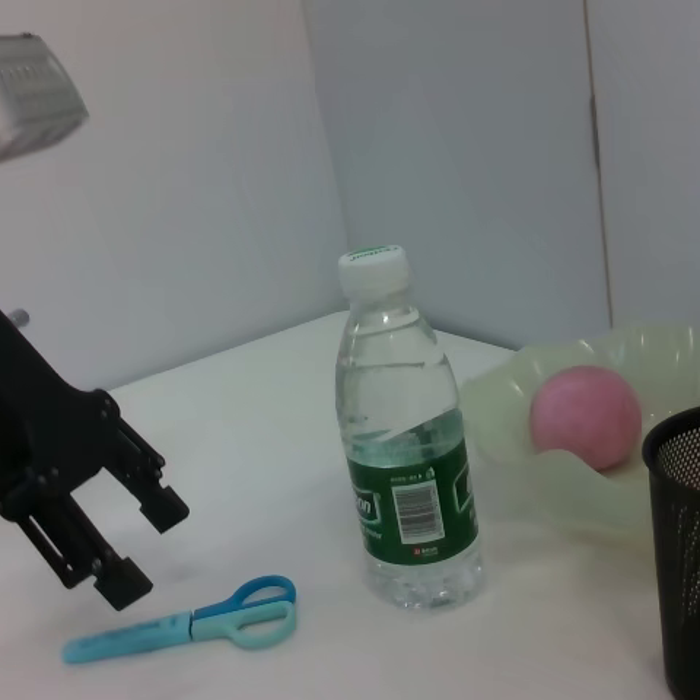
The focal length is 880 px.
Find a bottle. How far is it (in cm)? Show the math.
Location: (400, 422)
Opposite edges: (371, 248), (431, 607)
Size in the image = sqrt((431 - 371)^2 + (607 - 248)^2) = 364 px
Real size: about 18.0 cm
Distance from the camera = focal length * real size / size in the image = 880 * 18.0 / 364 = 43.5 cm
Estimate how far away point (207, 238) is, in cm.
90.2
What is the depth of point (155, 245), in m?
0.876
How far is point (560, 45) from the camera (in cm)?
61.3
